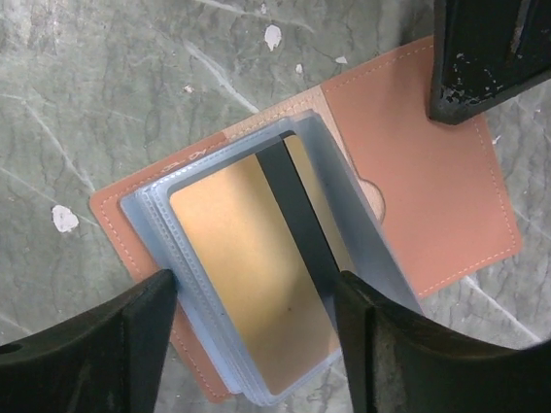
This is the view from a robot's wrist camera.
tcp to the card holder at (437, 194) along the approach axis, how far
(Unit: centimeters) 3.7 cm
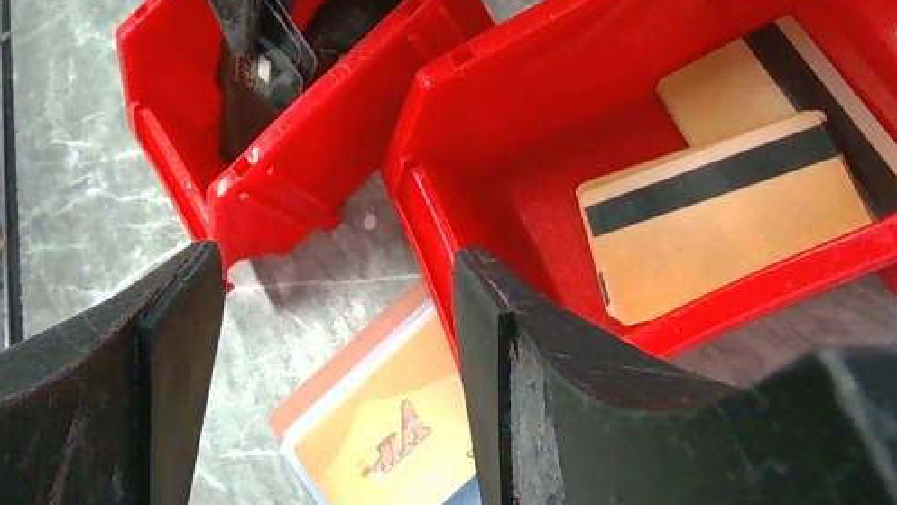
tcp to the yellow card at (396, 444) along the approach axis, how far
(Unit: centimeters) 1.0 cm
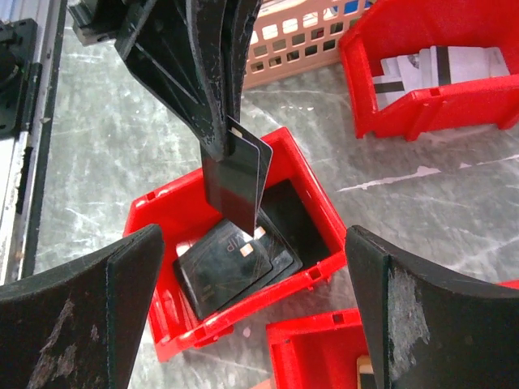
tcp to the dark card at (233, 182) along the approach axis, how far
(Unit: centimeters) 5.9 cm
